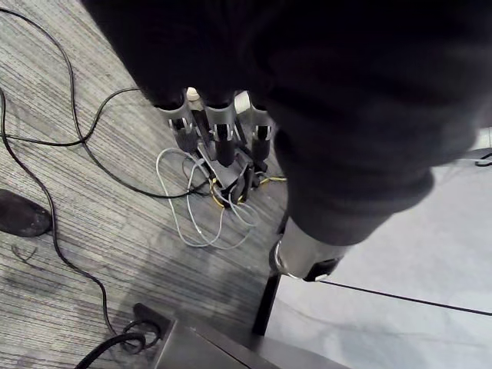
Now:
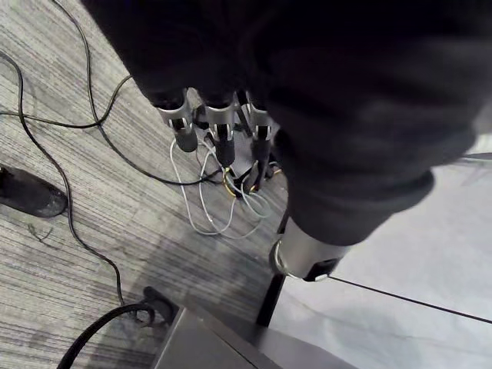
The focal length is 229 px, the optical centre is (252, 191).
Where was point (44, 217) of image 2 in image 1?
[27, 237]
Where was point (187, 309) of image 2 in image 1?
[179, 320]
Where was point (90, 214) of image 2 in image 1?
[75, 232]
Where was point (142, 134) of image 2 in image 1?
[127, 149]
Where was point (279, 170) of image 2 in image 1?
[265, 179]
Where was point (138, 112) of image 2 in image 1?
[123, 129]
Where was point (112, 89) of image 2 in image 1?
[96, 107]
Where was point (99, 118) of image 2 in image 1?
[83, 135]
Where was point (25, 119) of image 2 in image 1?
[8, 139]
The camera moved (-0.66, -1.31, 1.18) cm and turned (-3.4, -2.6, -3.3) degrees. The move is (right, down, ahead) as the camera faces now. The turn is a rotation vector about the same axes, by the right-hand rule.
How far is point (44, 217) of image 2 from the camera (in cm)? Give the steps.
Same point in image 1: (27, 237)
Lens distortion: small
Corrected for the turn = (27, 237) rotated by (3.4, 2.6, 3.3) degrees = (47, 209)
Disparity in y = 209 - 217 = -8 px, too small to triangulate
Estimated depth: about 43.3 cm
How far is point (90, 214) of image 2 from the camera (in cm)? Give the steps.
Same point in image 1: (75, 232)
Lens distortion: small
Corrected for the turn = (75, 232) rotated by (3.4, 2.6, 3.3) degrees = (91, 207)
Disparity in y = 207 - 214 = -7 px, too small to triangulate
Estimated depth: about 48.0 cm
